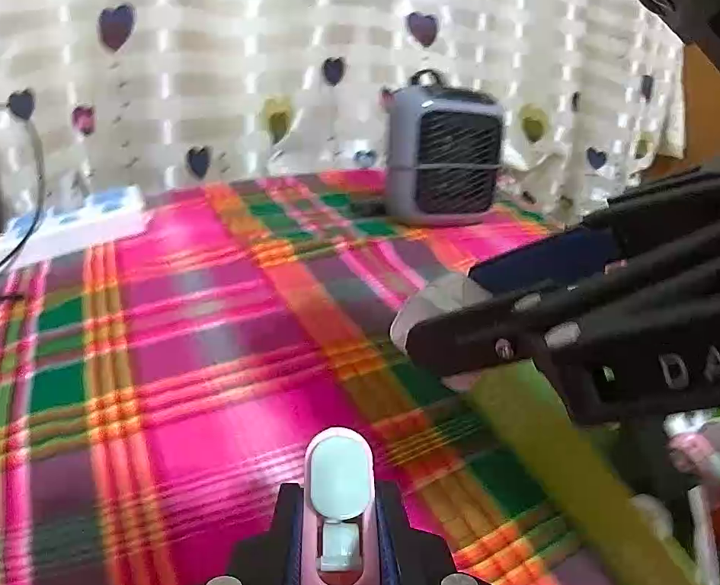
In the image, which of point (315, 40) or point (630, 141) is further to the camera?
point (630, 141)

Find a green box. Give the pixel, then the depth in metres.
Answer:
(602, 506), 0.158 metres

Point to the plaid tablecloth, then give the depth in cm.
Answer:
(68, 429), 19.3 cm

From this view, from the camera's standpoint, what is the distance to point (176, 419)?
0.208 meters

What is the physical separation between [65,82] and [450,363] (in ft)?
2.110

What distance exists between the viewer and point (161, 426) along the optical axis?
203mm

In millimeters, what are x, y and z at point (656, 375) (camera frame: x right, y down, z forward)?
(47, 11, 63)

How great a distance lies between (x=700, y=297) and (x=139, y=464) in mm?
210

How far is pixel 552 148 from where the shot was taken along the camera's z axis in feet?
2.741

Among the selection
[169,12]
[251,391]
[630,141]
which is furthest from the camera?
[630,141]

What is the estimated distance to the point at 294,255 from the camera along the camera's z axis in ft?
1.190

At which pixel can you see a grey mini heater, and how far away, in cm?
(446,159), 40.4 cm

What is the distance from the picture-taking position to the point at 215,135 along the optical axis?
1.999 feet

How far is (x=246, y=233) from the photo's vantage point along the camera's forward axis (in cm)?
39.5

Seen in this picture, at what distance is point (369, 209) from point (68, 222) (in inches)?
11.12

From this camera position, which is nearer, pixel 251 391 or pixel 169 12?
pixel 251 391

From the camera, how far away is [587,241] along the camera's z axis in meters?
0.143

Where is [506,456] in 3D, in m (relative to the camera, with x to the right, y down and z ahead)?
(0.071, 0.076, 0.207)

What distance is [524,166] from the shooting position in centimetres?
88.3

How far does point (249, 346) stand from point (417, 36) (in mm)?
643

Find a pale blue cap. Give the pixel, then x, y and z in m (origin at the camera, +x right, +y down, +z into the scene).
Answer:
(337, 506), at (-0.005, 0.049, 0.100)
